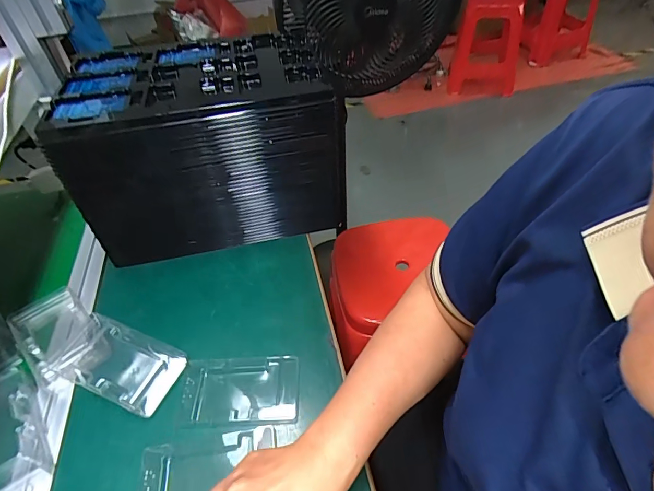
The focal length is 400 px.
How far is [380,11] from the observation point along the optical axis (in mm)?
694

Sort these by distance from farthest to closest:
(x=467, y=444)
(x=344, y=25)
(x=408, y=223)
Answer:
(x=408, y=223) → (x=344, y=25) → (x=467, y=444)

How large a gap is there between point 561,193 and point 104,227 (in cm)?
52.8

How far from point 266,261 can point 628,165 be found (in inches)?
17.79

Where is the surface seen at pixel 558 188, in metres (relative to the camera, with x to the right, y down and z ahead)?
(0.132, -0.033, 0.228)

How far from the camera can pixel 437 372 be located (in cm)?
38.5

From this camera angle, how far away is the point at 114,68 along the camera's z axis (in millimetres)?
562

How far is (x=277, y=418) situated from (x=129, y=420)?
15.5 cm

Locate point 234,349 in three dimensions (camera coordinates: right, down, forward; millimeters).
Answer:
(-111, 124, 484)

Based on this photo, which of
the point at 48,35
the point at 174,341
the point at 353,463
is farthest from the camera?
the point at 48,35

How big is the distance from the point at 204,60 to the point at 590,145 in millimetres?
508

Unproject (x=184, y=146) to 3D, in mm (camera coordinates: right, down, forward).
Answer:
(-169, -117, 484)

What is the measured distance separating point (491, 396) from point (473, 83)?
2.381 m

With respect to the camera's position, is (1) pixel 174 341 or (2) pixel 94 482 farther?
(1) pixel 174 341

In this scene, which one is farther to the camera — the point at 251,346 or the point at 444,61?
the point at 444,61

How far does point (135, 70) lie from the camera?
544 millimetres

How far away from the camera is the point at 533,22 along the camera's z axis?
2.355 meters

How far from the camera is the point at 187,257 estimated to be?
59.6cm

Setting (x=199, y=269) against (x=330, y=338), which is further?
(x=199, y=269)

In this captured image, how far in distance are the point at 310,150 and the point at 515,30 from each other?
217.3 centimetres

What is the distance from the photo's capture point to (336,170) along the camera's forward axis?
1.830ft

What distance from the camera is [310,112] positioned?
0.478 metres

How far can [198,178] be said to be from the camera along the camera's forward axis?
1.720 feet
